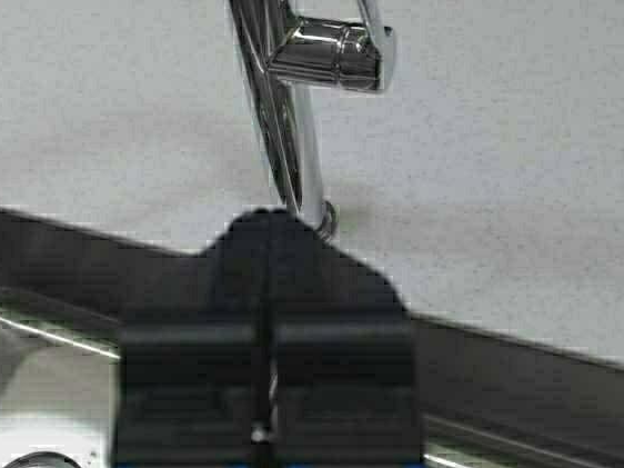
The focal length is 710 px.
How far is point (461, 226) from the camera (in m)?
0.514
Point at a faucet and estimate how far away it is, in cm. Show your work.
Position in the image: (289, 51)
Opposite edges: (247, 93), (394, 58)
Apparent size = sqrt((394 - 247)^2 + (93 - 58)^2) = 151 px
Physical size: about 8.7 cm
Depth = focal length * physical size / apparent size = 710 * 8.7 / 151 = 40.9 cm
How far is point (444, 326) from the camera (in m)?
0.478
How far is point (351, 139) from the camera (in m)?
0.577
